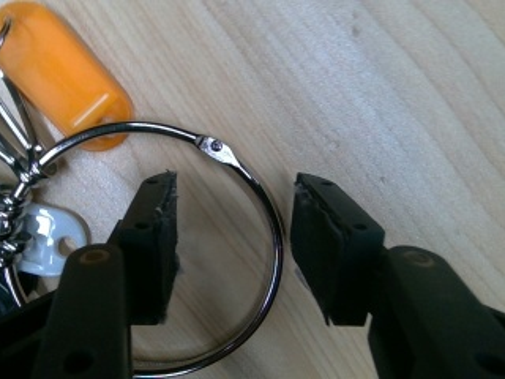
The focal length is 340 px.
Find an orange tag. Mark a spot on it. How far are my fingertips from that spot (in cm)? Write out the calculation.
Where the fingertips would meet: pixel (234, 215), depth ≈ 11.2 cm
Orange tag: pixel (46, 60), depth ≈ 9.8 cm
Ahead = object depth - fingertip depth = 9.8 - 11.2 = -1.4 cm
Right of the fingertips ≈ -5.5 cm
Down from the fingertips ≈ -4.6 cm
Total distance = sqrt(ahead^2 + right^2 + down^2) = sqrt((-1.4)^2 + (-5.5)^2 + (-4.6)^2) = 7.3 cm
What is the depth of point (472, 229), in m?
0.116
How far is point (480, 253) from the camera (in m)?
0.118
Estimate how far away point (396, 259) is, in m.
0.068
